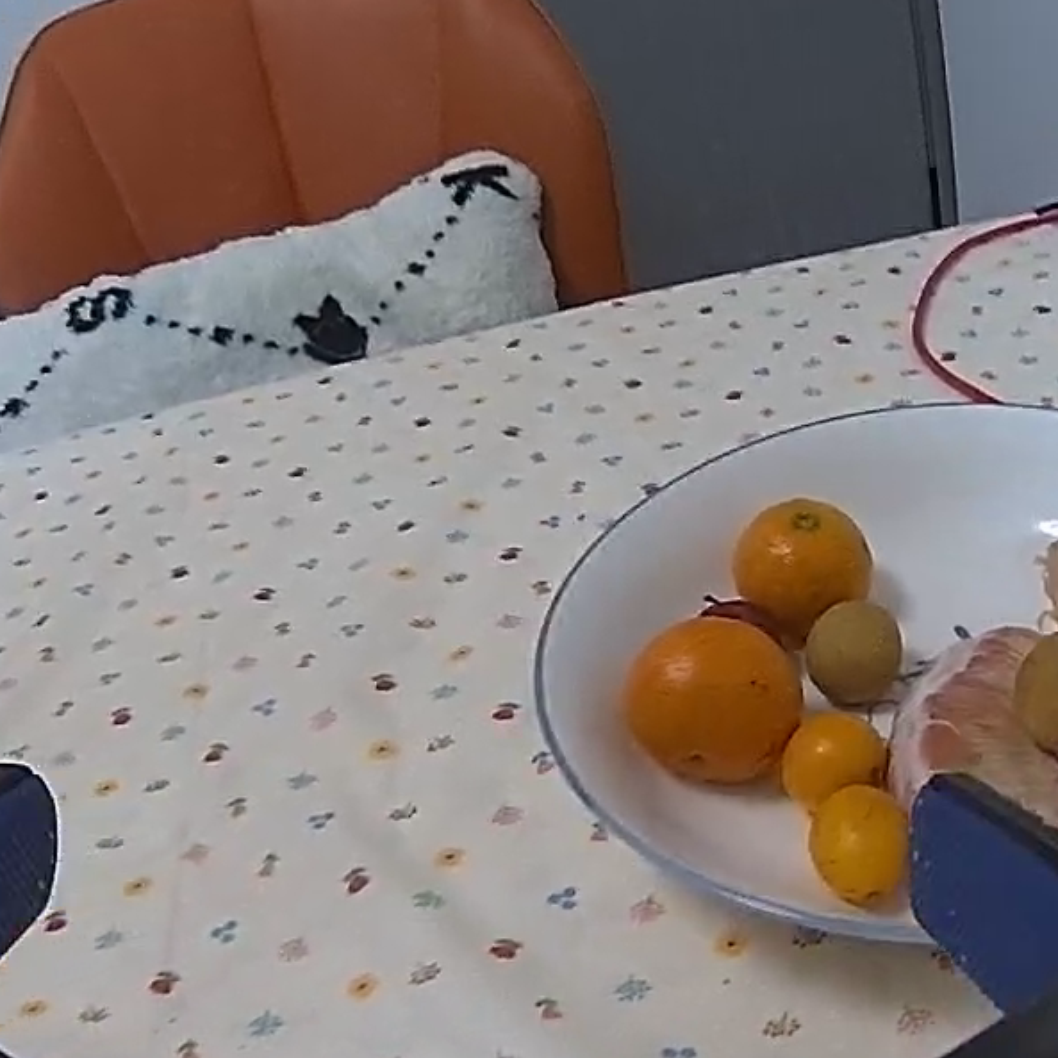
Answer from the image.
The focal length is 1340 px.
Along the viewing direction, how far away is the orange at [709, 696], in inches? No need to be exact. 12in
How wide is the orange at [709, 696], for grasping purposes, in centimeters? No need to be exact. 4cm
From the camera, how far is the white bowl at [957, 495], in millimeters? 380mm
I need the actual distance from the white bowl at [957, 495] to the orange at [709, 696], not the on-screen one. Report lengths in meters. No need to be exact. 0.12m
